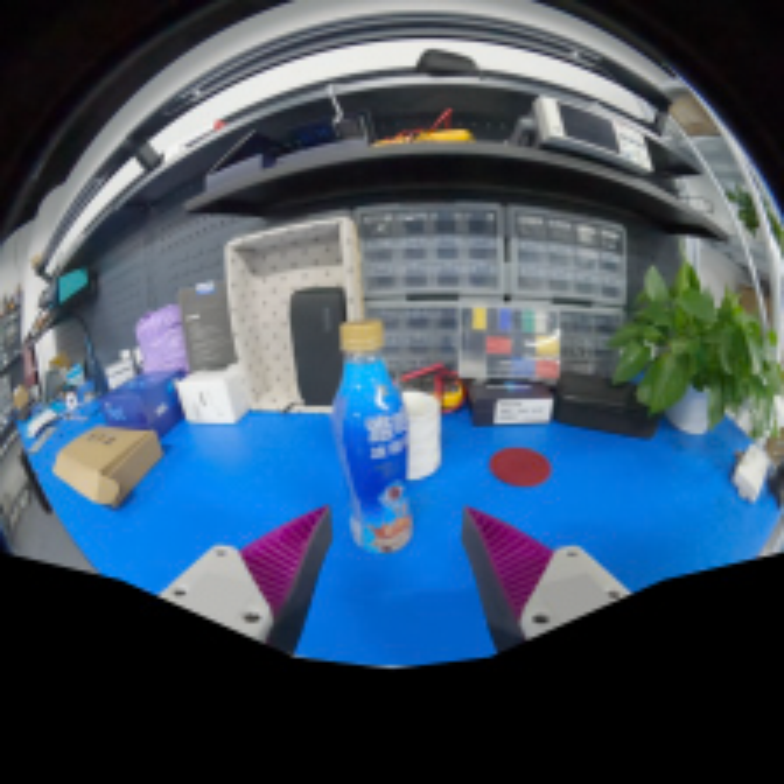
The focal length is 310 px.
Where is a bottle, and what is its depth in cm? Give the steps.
Location: (369, 411)
Endpoints: (337, 438), (407, 436)
Size in pixels = √((407 − 337)² + (438 − 436)²) = 70 px
True size ≈ 5.3 cm
Depth = focal length × true size / size in pixels = 310 × 5.3 / 70 = 23.5 cm
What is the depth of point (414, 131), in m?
0.43
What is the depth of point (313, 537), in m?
0.11
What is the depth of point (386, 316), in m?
0.58
